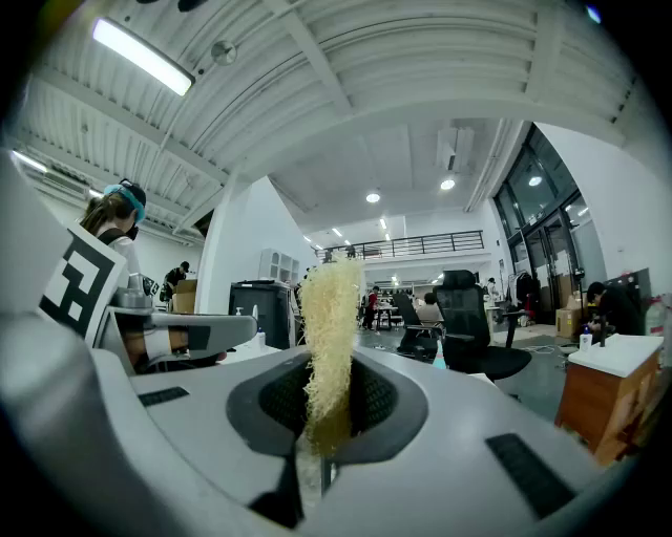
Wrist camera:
The surface at (352, 126) has a depth from the camera of 120 centimetres.
When the surface at (247, 255) and the surface at (352, 157) are compared by camera distance, the farther is the surface at (352, 157).
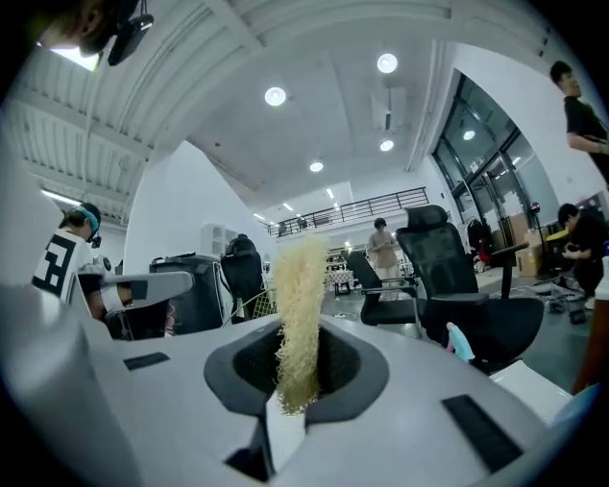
The surface at (204, 127) has a depth from the camera of 339 centimetres.
When the surface at (366, 158) and the surface at (225, 237) are compared by camera distance, the farther is the surface at (366, 158).
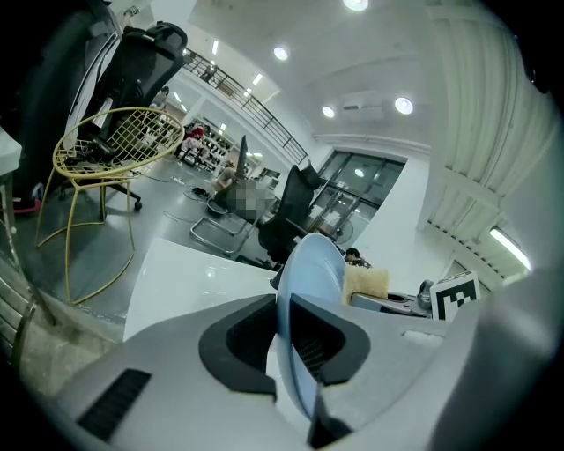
The surface at (285, 124) has a depth from the camera of 513 centimetres.
When the surface at (221, 115) and the surface at (331, 258) are compared by camera distance, the farther is the surface at (221, 115).
